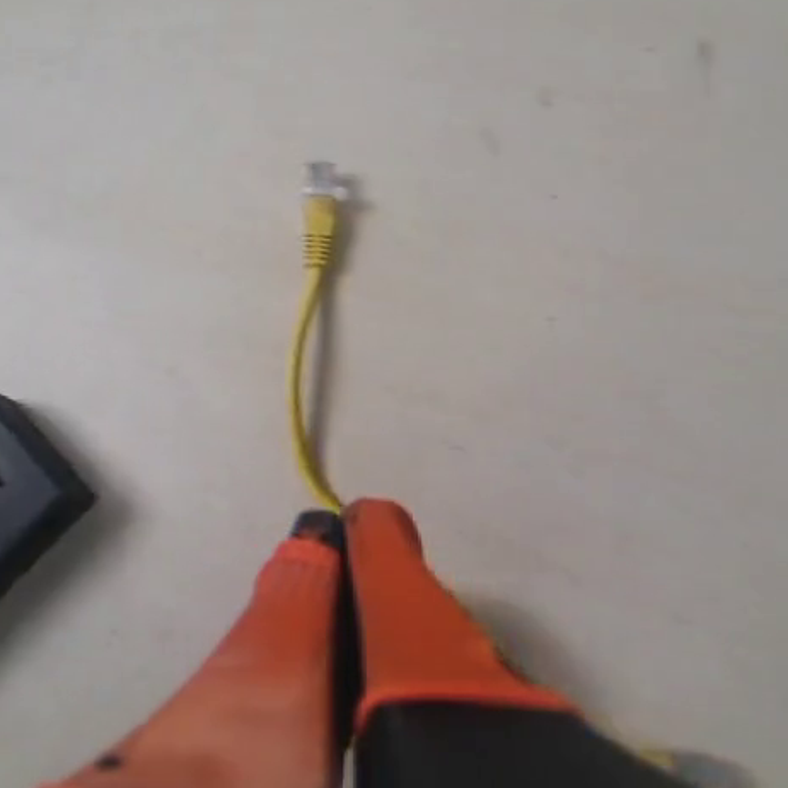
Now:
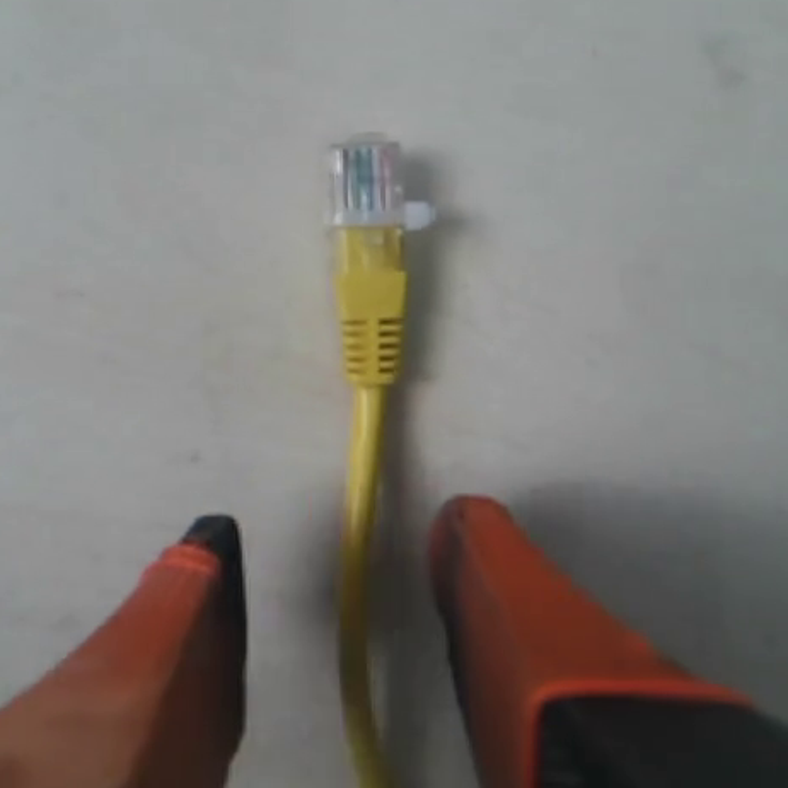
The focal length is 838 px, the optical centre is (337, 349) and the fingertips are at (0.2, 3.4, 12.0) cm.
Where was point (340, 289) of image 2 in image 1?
[304, 219]
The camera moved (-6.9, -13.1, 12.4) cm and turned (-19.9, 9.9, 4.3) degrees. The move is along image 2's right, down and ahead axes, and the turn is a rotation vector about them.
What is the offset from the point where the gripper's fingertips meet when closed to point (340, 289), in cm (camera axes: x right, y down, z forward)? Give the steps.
Same point in image 1: (304, 219)
Lens distortion: small
With the camera's turn undone = (304, 219) rotated by (19.9, -9.9, -4.3) degrees = (118, -109)
Shift in y = -109 - 289 = -398 px
Pixels from centre = -109 - 349 = -458 px
Depth = (focal length * move down - pixels from centre * move ahead) / shift = (838 * (-13.1) - (-458) * 12.4) / (-398) = (-10977.8 - (-5679.2)) / (-398) = -5298.6 / (-398) = 13.3 cm
Right of the camera = (x - centre x) * depth / focal length = (340 - 337) * 13.3 / 838 = 0.0 cm
Down from the camera = (y - centre y) * depth / focal length = (289 - 349) * 13.3 / 838 = -1.0 cm
Offset = (right, down, depth) - fingertips = (0.0, -1.0, 13.3) - (0.2, 3.4, 12.0) = (-0.2, -4.4, 1.3) cm
Would closing now pinch that exact spot? no
